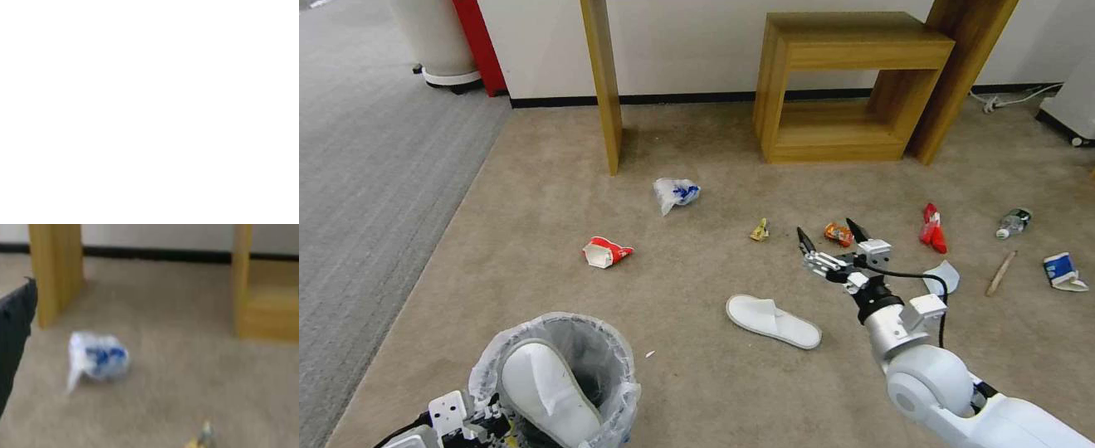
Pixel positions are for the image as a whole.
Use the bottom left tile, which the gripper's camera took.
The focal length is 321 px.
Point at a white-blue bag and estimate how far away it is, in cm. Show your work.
Pixel: (97, 357)
Endpoints: (68, 361), (129, 361)
Size in pixels = 129 - 68 = 61 px
Actual size: about 15.9 cm
Depth = focal length * actual size / size in pixels = 321 * 15.9 / 61 = 83.7 cm
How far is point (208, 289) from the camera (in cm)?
131.9
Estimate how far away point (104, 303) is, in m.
1.234
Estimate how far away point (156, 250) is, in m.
1.597
